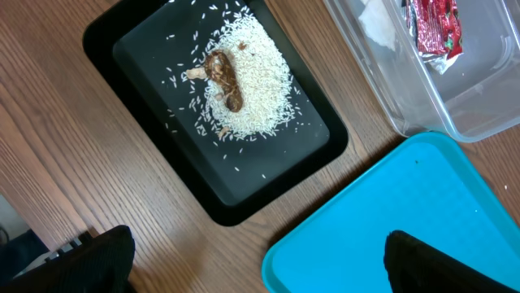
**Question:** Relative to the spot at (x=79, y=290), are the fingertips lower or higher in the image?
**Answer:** higher

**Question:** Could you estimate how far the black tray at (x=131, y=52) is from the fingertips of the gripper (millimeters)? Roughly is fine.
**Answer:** 305 mm

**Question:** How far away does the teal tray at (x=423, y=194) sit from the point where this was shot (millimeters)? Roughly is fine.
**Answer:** 348 mm

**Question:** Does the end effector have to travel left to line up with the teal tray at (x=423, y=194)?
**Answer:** no

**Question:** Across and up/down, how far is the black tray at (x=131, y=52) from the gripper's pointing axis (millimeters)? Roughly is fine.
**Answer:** left: 155 mm, then up: 36 mm

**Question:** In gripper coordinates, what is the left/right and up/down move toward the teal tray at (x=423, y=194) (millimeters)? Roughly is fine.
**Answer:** right: 216 mm, then down: 138 mm

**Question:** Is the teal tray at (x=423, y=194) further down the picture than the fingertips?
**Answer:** no

